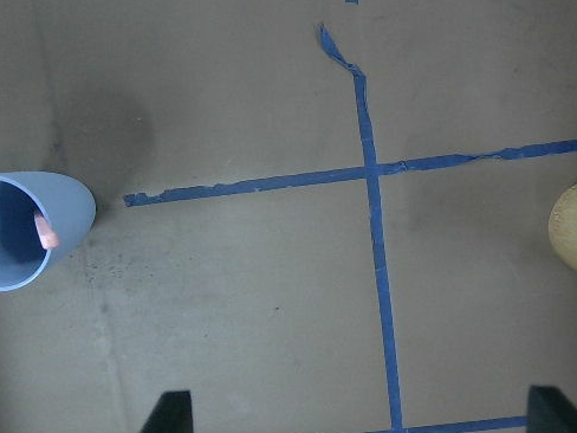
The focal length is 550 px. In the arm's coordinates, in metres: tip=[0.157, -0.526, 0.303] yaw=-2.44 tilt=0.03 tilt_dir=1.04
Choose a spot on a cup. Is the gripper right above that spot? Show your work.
Cup: at (71, 215)
Where the gripper would land: (342, 234)
Error right in the image ≈ -0.197 m
Error up in the image ≈ 0.029 m
Image right, in the arm's axes = (cos(yaw), sin(yaw)) = (cos(-2.44), sin(-2.44)) = (-0.764, -0.645)
Image up, in the arm's axes = (-sin(yaw), cos(yaw)) = (0.645, -0.764)
Move = error right × image right + error up × image up = -0.197 × (-0.764, -0.645) + 0.029 × (0.645, -0.764) = (0.169, 0.105) m
Goal = tip + move = (0.157, -0.526) + (0.169, 0.105) = (0.326, -0.421) m
Length of the move = √(0.169² + 0.105²) = 0.199 m
Lined up (within 0.02 m)? 0.199 ≥ 0.02, so no
